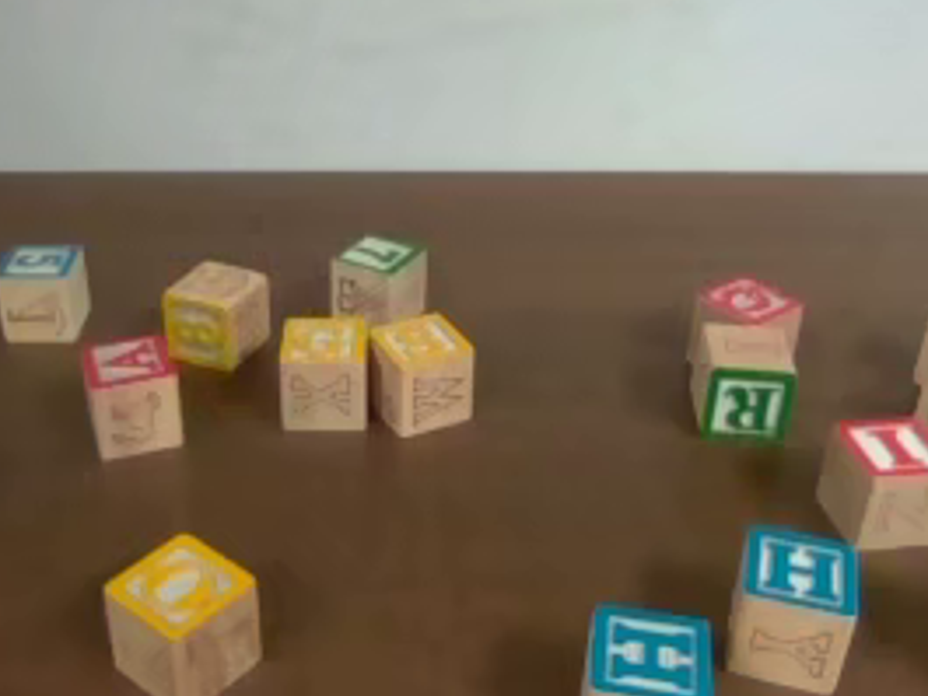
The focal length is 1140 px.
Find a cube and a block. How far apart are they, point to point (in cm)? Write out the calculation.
Cube: at (646, 694), depth: about 27.4 cm
Block: at (176, 599), depth: about 30.1 cm
Offset across the image: about 11.9 cm
Depth offset = 30.1 - 27.4 = 2.7 cm
Straight-line distance = sqrt(offset across the image^2 + depth offset^2) = sqrt(11.9^2 + 2.7^2) = 12.2 cm
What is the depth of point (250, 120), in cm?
61.3
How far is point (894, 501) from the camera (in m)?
0.355
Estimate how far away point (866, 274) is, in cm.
52.9
